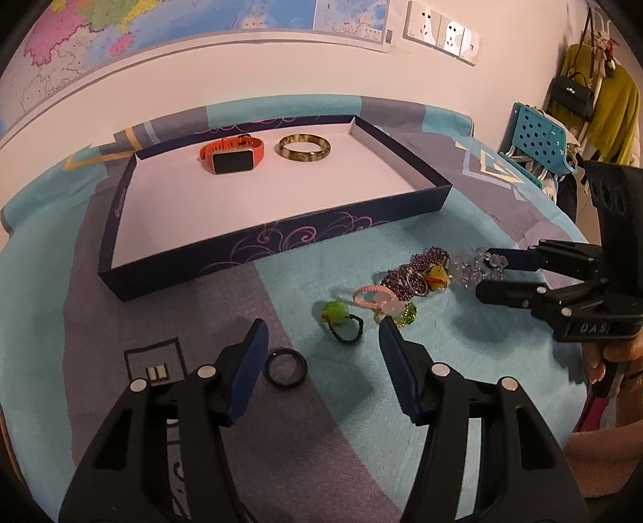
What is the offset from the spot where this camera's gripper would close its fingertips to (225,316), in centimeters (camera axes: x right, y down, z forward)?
(-5.8, -0.1, 0.6)

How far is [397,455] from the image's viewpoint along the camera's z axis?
94mm

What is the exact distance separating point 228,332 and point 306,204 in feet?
0.41

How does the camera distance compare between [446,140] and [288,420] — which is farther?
[446,140]

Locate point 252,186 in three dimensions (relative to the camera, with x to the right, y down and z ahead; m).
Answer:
(-0.066, -0.068, 0.217)

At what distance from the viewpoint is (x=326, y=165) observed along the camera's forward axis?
0.837ft

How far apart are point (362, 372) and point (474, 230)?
187 mm

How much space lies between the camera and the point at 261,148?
0.23 meters

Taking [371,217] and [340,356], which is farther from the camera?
[371,217]

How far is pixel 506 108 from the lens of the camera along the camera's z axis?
0.54 meters

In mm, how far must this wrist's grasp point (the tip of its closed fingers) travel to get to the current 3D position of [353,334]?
22

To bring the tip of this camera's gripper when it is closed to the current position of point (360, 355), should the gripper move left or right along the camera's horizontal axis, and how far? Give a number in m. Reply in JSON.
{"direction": "right", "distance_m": 0.021}

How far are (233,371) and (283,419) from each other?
0.158ft

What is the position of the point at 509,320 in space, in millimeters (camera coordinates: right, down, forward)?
(150, 49, 152)

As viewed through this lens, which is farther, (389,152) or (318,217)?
(389,152)

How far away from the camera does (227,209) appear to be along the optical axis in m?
0.19

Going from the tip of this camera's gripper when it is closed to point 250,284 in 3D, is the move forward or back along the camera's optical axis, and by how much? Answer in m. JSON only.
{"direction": "forward", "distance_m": 0.023}

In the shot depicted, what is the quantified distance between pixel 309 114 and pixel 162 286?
32.8 centimetres

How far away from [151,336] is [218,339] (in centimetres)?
4.5

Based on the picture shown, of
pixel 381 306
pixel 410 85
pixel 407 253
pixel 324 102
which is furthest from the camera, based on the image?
pixel 410 85

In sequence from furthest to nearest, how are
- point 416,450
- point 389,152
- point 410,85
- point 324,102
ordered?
point 410,85
point 324,102
point 389,152
point 416,450

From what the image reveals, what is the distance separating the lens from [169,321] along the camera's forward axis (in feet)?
0.42

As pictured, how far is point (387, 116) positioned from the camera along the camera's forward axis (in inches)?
15.83

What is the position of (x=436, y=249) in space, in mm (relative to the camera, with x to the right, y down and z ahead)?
(93, -9, 187)

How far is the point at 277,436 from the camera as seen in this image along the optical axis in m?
0.10

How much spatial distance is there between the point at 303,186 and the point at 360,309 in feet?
0.43

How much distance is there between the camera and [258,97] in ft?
0.99
